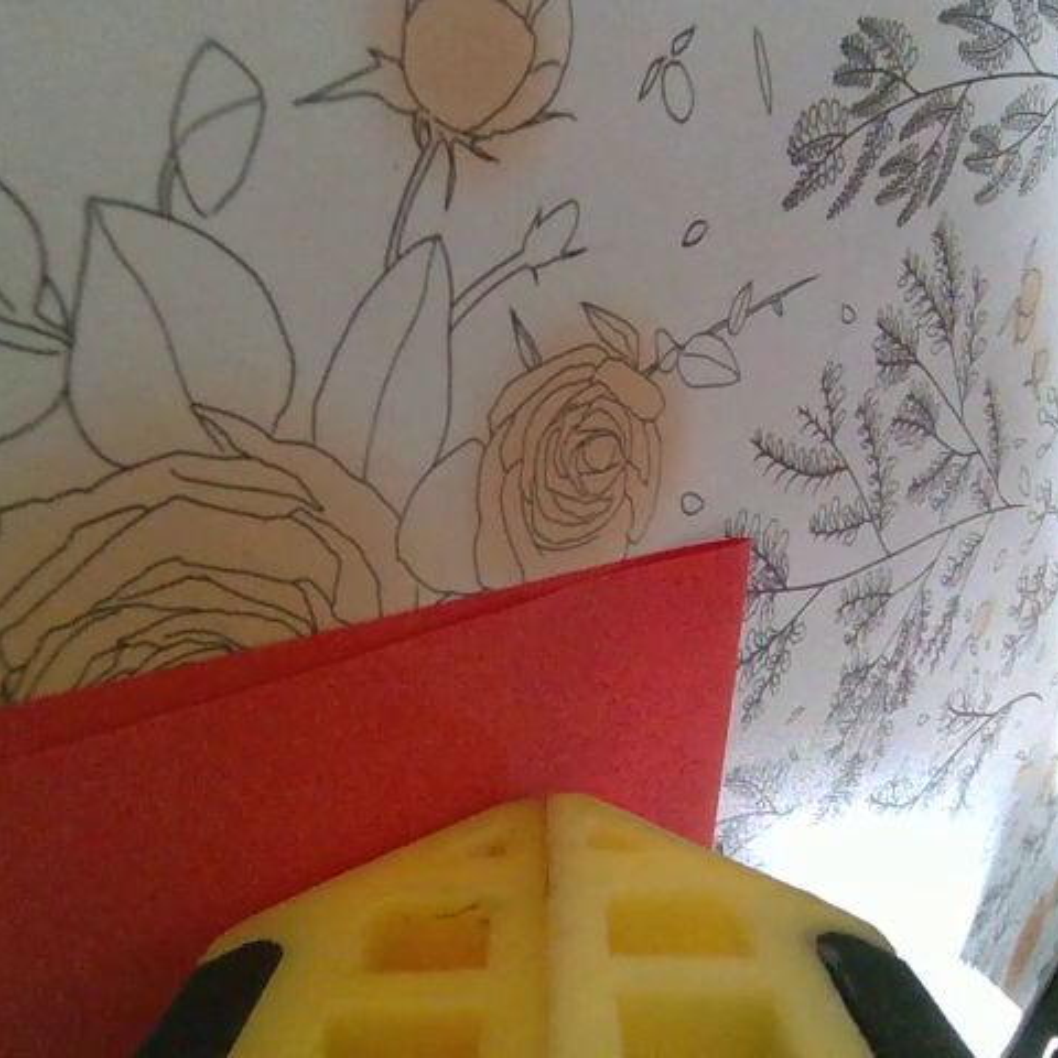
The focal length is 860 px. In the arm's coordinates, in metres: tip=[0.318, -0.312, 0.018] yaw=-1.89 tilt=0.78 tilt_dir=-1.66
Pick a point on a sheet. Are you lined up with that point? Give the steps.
Sheet: at (263, 772)
Where the gripper would land if lowered straight down: (536, 836)
Error right in the picture ≈ -0.031 m
Error up in the picture ≈ 0.023 m
Picture right, in the arm's axes = (cos(yaw), sin(yaw)) = (cos(-1.89), sin(-1.89)) = (-0.314, -0.949)
Picture up, in the arm's axes = (-sin(yaw), cos(yaw)) = (0.949, -0.314)
Move = error right × picture right + error up × picture up = -0.031 × (-0.314, -0.949) + 0.023 × (0.949, -0.314) = (0.032, 0.022) m
Target = tip + move = (0.318, -0.312) + (0.032, 0.022) = (0.350, -0.290) m
Distance to move = √(0.032² + 0.022²) = 0.039 m
Lined up (within 0.02 m)? 0.039 ≥ 0.02, so no
